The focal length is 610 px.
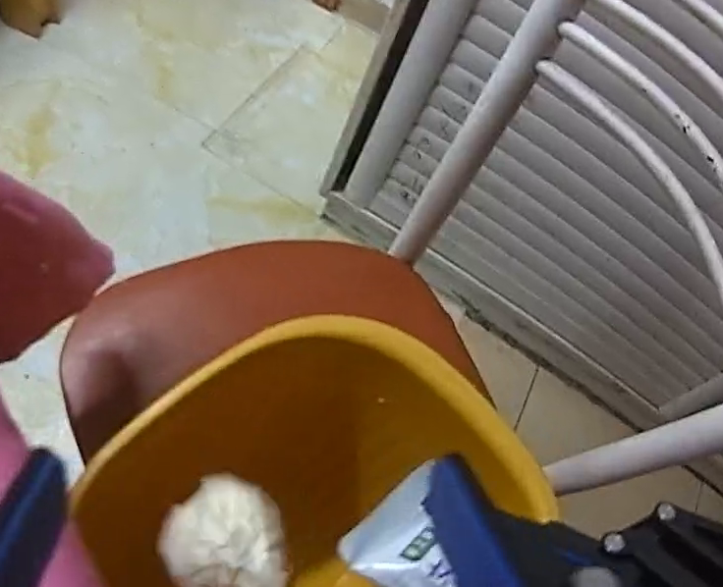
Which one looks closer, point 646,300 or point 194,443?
point 194,443

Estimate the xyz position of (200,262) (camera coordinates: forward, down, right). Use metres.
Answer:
(0.536, -0.029, -0.145)

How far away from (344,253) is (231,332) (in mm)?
138

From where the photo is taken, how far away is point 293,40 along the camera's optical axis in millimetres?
1332

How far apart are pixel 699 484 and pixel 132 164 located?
51.77 inches

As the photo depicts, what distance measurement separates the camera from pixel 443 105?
0.805m

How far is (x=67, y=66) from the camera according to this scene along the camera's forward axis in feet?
3.641

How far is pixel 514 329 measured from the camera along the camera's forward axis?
1074 mm

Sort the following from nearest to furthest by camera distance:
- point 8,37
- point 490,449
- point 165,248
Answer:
1. point 490,449
2. point 165,248
3. point 8,37

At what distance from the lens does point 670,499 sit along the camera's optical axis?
105.5 centimetres

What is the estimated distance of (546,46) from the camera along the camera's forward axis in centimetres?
40.1

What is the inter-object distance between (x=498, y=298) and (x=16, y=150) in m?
0.922

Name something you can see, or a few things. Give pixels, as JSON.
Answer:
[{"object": "crumpled tissue ball", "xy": [224, 541]}]

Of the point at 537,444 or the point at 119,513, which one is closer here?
the point at 119,513

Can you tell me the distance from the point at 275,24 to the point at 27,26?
0.584 m

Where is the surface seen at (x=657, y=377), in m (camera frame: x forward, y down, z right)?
(0.981, 0.141, 0.534)

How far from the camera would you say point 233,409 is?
1.003 feet

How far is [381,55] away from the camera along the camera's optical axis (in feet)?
2.519
